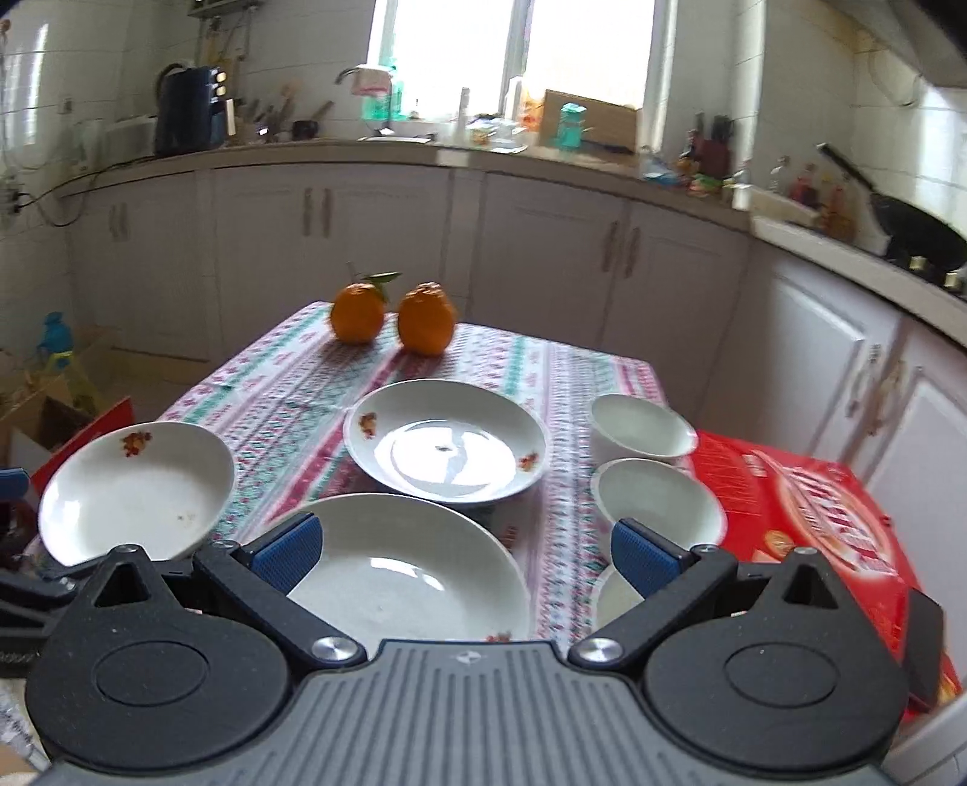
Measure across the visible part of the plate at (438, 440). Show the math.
Actual span ≈ 18.0 cm
Edge pixels: (347, 416), (546, 466)
Span in the image = √((546 − 347)² + (466 − 416)²) = 205 px
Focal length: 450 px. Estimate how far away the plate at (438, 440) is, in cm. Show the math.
Distance from the camera = focal length × actual span / span in the image = 450 × 18.0 / 205 = 39.5 cm
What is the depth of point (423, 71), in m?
1.343
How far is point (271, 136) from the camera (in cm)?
132.1
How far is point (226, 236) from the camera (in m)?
1.171
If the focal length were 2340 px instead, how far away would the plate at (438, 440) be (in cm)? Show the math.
Distance from the camera = focal length × actual span / span in the image = 2340 × 18.0 / 205 = 205.5 cm
